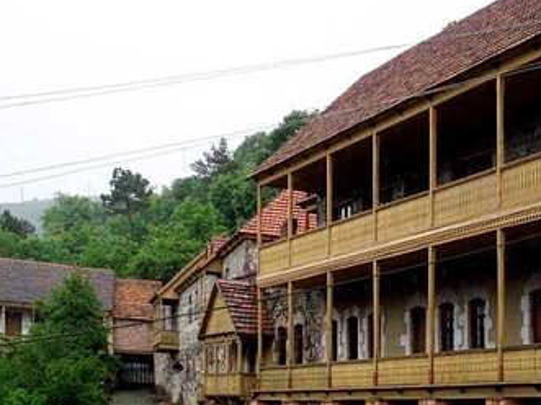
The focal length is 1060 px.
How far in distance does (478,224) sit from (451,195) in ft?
4.48

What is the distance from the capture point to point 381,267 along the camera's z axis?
27539mm

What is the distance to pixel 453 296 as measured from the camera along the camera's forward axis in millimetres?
26795

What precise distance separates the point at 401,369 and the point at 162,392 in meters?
32.7

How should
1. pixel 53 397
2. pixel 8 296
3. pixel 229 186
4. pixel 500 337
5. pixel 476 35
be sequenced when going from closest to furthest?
1. pixel 500 337
2. pixel 476 35
3. pixel 53 397
4. pixel 8 296
5. pixel 229 186

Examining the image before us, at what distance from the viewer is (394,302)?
2943 centimetres

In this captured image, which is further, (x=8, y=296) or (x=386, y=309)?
(x=8, y=296)

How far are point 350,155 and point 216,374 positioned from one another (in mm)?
11310

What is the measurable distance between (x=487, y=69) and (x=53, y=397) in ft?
65.8

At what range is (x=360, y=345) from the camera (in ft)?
103

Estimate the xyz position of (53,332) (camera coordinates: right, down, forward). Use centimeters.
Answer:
(-862, 515, 4192)

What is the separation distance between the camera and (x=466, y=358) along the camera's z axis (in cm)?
2219

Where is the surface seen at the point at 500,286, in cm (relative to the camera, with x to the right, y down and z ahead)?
(449, 164, 2071)

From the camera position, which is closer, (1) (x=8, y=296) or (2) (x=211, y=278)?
(2) (x=211, y=278)

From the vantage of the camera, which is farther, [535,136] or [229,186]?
[229,186]

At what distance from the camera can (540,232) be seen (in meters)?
21.9

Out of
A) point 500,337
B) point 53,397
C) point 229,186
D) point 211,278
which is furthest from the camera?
point 229,186

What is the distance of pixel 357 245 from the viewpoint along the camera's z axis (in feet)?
89.3

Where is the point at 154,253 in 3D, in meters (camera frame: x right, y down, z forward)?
(-7.97, 3.54, 72.79)

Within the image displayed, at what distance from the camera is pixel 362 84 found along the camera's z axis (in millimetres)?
33219

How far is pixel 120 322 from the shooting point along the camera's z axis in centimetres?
6226

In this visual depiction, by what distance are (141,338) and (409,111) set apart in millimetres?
41580

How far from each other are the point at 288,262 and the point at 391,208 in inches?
233
